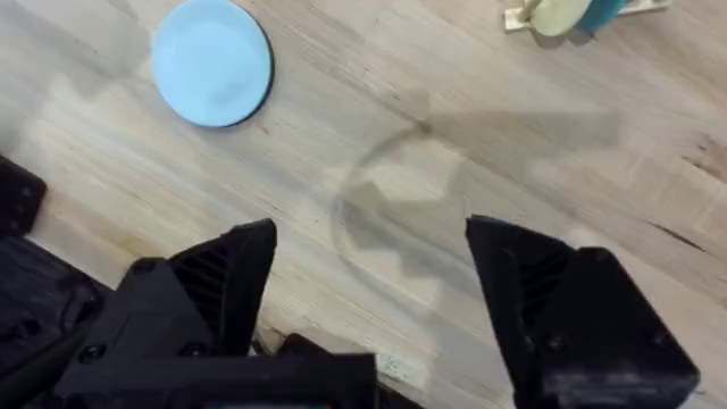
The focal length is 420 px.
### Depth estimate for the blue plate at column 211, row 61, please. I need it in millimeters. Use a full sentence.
The depth of the blue plate at column 211, row 61 is 386 mm.

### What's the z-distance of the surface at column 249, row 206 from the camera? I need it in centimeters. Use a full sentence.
The surface at column 249, row 206 lies at roughly 41.4 cm from the camera.

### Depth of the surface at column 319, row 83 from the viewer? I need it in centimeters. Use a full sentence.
The camera is separated from the surface at column 319, row 83 by 38.3 cm.

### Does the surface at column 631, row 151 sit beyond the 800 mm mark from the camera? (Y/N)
N

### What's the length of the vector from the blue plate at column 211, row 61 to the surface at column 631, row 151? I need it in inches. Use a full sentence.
The estimated distance from the surface at column 631, row 151 to the blue plate at column 211, row 61 is 15.2 in.

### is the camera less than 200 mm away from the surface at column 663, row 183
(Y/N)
N

